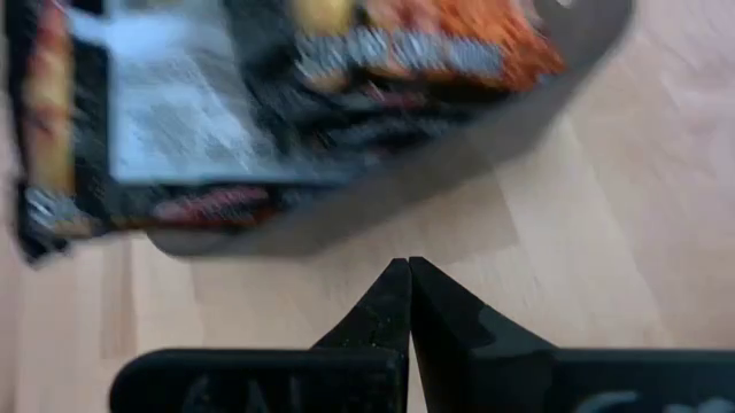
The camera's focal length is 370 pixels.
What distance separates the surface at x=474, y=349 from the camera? 5.7 cm
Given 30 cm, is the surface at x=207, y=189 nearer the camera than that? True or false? true
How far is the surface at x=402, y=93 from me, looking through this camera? 12.5 cm
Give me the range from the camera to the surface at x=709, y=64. 18.5 cm
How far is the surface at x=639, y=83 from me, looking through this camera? 19.1 cm
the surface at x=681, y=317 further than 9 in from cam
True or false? false
